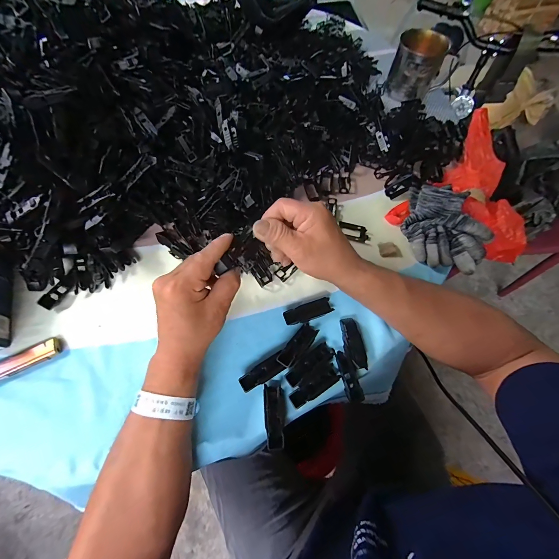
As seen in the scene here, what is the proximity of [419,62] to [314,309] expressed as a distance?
53.8cm

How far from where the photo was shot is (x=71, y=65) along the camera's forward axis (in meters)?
0.366

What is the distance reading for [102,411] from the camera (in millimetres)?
320

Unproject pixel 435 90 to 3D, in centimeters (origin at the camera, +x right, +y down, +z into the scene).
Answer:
(34.0, -41.2, 59.9)

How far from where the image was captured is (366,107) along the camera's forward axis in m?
0.536

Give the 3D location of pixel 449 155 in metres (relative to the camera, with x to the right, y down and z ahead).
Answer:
(0.309, -0.225, 0.499)

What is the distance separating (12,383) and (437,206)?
61.3 cm

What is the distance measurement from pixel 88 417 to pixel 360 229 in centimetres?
43.0

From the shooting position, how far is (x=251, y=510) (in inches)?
18.99

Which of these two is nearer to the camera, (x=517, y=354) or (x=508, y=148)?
(x=517, y=354)

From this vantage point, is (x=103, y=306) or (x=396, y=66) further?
(x=396, y=66)

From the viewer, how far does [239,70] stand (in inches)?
19.64

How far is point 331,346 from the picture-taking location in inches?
13.96

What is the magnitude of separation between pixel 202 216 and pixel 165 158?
0.322 ft

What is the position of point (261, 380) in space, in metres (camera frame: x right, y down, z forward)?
(-0.022, 0.121, 0.326)

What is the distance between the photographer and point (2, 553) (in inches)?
36.33

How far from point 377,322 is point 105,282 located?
37.6cm

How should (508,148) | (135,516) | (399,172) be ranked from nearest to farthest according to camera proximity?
(135,516) < (399,172) < (508,148)

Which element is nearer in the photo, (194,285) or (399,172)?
(194,285)

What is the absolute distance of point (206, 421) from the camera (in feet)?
1.022

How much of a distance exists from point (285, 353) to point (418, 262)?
243mm

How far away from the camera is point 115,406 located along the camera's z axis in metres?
0.323

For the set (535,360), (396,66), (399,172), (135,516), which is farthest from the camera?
(396,66)
